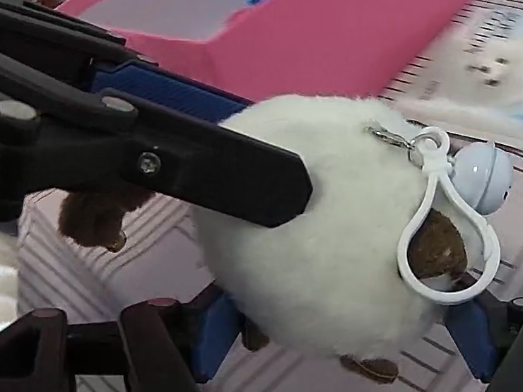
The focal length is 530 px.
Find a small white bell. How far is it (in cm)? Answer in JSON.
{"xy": [480, 174], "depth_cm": 12.3}
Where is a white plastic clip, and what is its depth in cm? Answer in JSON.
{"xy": [444, 230], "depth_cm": 12.3}
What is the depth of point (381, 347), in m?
0.12
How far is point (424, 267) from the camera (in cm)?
12.1
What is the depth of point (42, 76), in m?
0.09
